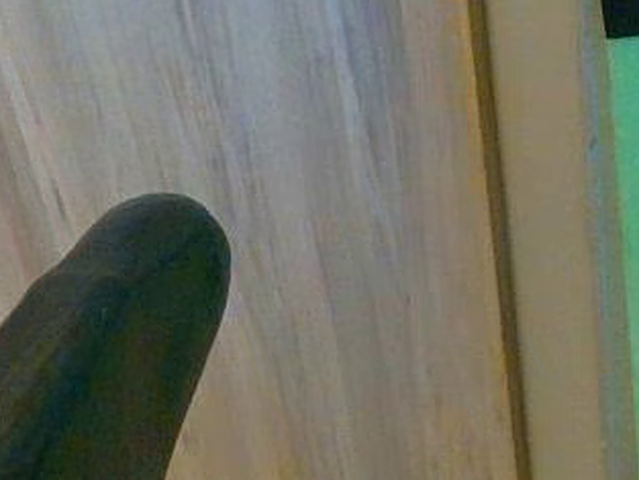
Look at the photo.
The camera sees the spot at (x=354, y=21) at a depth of 36.7 cm.
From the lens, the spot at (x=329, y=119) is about 38.7 cm away.
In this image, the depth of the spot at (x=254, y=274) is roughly 42.4 cm.
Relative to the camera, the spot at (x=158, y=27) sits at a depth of 37.5 cm.
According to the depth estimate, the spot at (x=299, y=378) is 44.9 cm from the camera.
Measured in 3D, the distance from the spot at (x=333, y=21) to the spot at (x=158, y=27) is 7.9 cm.
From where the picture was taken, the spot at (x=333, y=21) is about 36.8 cm away.
